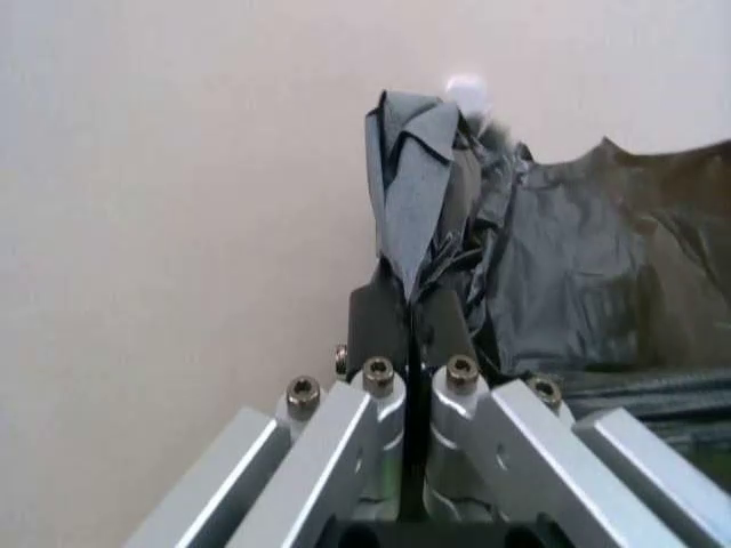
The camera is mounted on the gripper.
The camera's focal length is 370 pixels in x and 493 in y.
Camera-wise, pixel (x=127, y=114) or pixel (x=324, y=254), which is closer? Return JSON.
Answer:
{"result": "pixel (x=127, y=114)"}
How far away does pixel (x=103, y=23) sit from the point where this was shot? [inches] Return JSON.
Answer:
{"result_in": 10.6}
Give me the range from the camera to pixel (x=144, y=56). [inches] Return JSON.
Answer:
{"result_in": 10.9}
what is distance of pixel (x=90, y=138) to the camera
[inches] Return JSON.
Answer:
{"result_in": 10.8}
Any idea how far pixel (x=90, y=138) is from pixel (x=103, y=23)? [inches] Return JSON.
Answer:
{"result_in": 2.5}
How far does pixel (x=197, y=276) lie from the point of view of this shot? [inches] Return JSON.
Answer:
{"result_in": 12.4}
